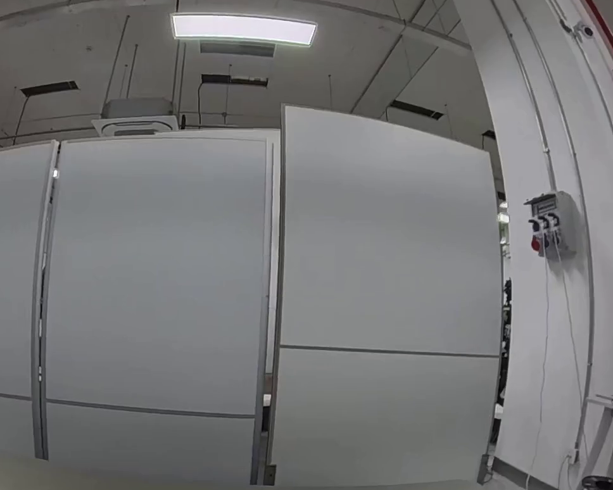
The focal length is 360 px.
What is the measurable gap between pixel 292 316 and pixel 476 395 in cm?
103.7

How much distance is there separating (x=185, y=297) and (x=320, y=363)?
0.628m

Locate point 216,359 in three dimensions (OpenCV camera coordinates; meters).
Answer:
(-0.356, 0.458, 1.367)

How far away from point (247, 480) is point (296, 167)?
4.538 feet

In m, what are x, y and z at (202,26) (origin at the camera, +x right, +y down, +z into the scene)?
(-0.752, -1.968, 2.782)

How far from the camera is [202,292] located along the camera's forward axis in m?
1.413

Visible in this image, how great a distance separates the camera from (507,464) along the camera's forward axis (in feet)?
6.707

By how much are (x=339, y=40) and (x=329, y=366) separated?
587.0 centimetres

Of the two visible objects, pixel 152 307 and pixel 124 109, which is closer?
pixel 152 307

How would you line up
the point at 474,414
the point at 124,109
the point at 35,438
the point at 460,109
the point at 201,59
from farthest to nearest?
1. the point at 460,109
2. the point at 201,59
3. the point at 124,109
4. the point at 474,414
5. the point at 35,438

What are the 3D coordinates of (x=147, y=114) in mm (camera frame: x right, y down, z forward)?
(-1823, -1695, 4036)

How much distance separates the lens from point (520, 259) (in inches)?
92.76

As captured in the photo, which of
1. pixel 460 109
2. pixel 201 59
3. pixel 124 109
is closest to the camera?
pixel 124 109

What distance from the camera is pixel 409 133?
181.7 centimetres

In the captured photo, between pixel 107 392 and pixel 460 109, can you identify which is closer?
pixel 107 392

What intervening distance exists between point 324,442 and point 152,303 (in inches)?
37.17

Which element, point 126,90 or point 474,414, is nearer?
point 474,414

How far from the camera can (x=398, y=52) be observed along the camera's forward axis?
556.3cm

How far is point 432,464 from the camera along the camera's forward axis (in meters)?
1.487

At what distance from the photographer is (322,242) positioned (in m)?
1.564

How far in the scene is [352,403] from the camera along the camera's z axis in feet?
4.750

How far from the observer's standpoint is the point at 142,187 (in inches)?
57.13

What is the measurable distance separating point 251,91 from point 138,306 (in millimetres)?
6620
